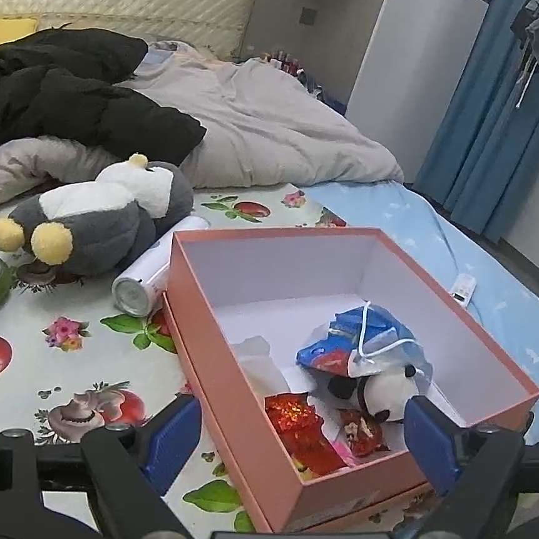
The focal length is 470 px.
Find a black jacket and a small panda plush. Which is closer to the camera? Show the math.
Black jacket: pixel (39, 84), depth ~ 66.1 cm
Small panda plush: pixel (383, 395), depth ~ 45.5 cm
Depths: 45.5 < 66.1
Answer: small panda plush
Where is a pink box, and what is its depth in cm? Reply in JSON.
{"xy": [275, 285], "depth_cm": 64.6}
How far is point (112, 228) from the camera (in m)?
0.544
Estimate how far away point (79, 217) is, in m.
0.518
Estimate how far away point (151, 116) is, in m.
0.716
